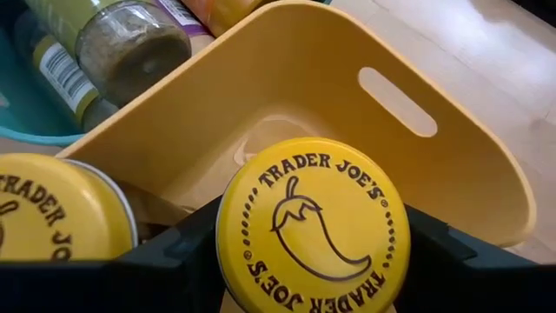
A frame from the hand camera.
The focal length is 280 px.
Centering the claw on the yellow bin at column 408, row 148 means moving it 5.7 cm to the right and 1.0 cm up.
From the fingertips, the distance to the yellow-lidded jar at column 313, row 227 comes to 4.3 cm.
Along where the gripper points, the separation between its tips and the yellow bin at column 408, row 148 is 4.0 cm.
